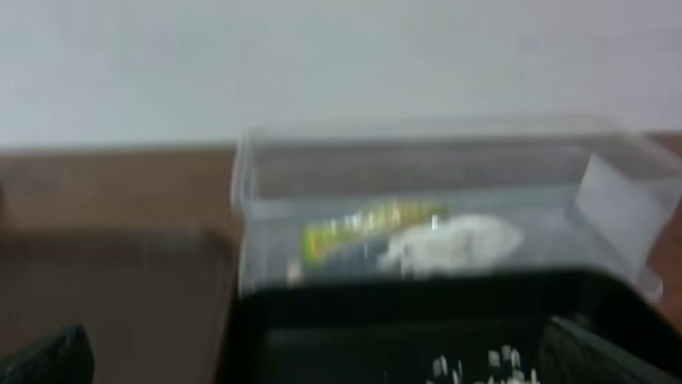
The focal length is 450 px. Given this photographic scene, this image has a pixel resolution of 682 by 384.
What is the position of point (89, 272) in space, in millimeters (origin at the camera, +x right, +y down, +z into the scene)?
(-216, 70, 372)

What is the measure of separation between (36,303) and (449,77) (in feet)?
1.70

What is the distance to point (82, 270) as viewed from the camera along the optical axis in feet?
1.23

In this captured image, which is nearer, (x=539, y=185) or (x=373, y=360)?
(x=373, y=360)

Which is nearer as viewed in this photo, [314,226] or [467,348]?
[467,348]

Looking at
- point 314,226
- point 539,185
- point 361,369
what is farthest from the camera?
point 539,185

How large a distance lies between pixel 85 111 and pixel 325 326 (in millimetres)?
463

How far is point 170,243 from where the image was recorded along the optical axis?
1.339ft

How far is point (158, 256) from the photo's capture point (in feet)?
1.30

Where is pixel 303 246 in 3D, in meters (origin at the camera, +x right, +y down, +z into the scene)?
(-0.033, 0.046, 0.385)

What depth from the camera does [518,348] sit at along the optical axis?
1.036 ft

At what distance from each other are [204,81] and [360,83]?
0.662 feet

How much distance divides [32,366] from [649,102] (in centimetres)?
74.6

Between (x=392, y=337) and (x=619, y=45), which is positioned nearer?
(x=392, y=337)

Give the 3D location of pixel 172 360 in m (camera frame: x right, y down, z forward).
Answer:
(-0.115, 0.115, 0.298)

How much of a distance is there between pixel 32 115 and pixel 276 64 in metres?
0.34

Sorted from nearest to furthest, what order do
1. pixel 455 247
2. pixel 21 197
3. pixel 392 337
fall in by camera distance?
pixel 392 337
pixel 455 247
pixel 21 197

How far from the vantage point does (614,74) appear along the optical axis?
614mm

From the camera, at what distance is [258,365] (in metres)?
0.30

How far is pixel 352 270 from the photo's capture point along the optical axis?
36.3 centimetres

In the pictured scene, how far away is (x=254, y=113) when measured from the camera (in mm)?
599

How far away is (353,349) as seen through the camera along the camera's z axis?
31.1 centimetres

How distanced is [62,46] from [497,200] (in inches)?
21.11
